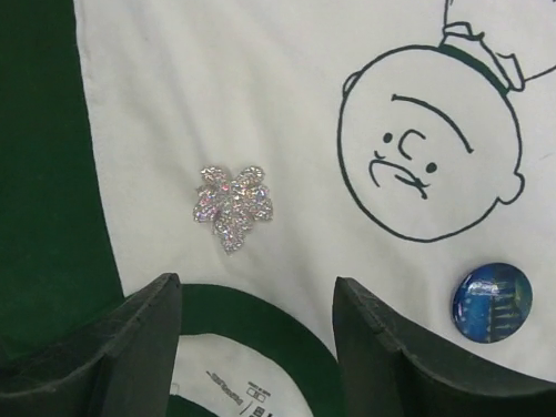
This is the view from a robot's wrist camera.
Question: Given 10 centimetres, is the round blue badge near (494,304) nearer the camera than that?
Answer: No.

Question: Could you estimate how far the green collar near (242,306) is from the camera?
Answer: That's 24 centimetres.

Question: Tell me how far into the scene the sparkly silver leaf-shaped brooch near (234,206) sits, measured from the camera.
Answer: 24 centimetres from the camera.

Question: How far from the camera would you say pixel (79,83) is?
Answer: It's 22 centimetres away.

Question: Q: distance between the green collar near (242,306) and the sparkly silver leaf-shaped brooch near (234,206)?
Answer: The distance is about 5 centimetres.

Question: Please report the distance between the lens and pixel (414,27).
Answer: I'd say 23 centimetres.

Question: I want to know how far pixel (110,97) is from the camera.
Answer: The depth is 22 centimetres.

